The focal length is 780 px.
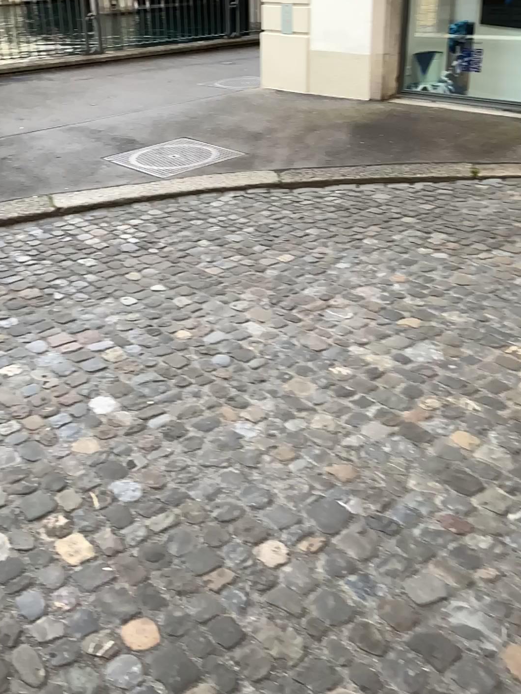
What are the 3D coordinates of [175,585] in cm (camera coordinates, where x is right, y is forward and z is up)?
(-21, 202, -60)

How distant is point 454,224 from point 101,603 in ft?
10.3

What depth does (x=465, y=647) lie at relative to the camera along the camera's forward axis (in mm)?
1793

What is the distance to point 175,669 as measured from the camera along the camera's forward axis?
1784 mm

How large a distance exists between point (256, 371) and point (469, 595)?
50.8 inches

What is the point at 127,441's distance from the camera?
8.60 feet

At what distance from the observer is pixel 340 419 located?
8.74 ft

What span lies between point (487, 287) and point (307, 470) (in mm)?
1619

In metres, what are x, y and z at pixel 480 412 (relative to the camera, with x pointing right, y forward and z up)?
(0.74, 2.65, -0.22)

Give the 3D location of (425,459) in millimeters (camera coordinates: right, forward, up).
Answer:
(505, 2431, -346)

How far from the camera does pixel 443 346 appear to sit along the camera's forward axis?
310 centimetres

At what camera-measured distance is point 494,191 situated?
4.92 meters

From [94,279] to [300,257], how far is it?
1060mm

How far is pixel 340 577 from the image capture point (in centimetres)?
200

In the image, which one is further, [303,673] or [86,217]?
[86,217]

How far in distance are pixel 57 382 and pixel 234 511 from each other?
1079mm

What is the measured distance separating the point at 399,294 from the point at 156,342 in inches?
44.4

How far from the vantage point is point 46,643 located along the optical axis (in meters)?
1.88

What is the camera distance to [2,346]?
11.0ft
